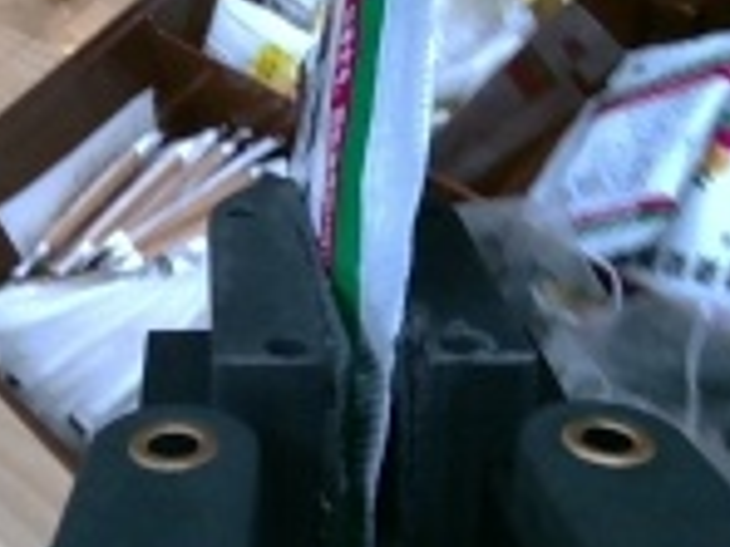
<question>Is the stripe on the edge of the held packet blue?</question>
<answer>No, the stripe on the held packet is green.</answer>
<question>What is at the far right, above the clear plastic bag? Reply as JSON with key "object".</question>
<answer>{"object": "white packet with red and green stripes"}</answer>
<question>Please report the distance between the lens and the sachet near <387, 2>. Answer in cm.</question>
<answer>8.6</answer>
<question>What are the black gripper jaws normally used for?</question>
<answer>gripping and holding objects</answer>
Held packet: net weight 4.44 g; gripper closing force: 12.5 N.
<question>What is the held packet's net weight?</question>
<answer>4.44 g</answer>
